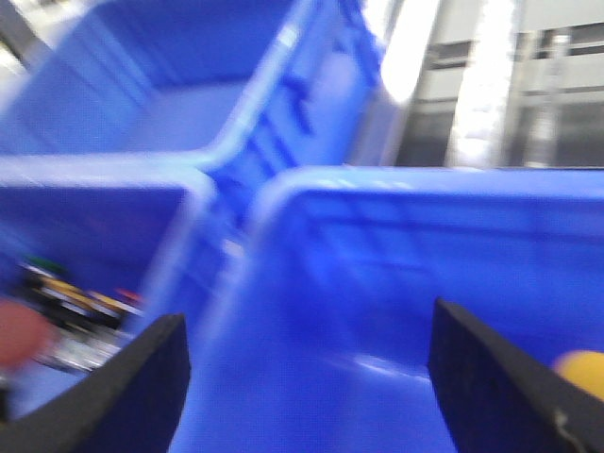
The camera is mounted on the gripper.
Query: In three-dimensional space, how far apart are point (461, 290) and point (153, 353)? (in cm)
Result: 25.1
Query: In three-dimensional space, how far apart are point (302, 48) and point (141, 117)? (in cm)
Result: 44.1
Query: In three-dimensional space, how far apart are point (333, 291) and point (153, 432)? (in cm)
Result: 24.6
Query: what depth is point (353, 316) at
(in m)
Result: 0.359
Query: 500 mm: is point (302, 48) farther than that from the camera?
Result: no
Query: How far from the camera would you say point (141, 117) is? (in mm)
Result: 753
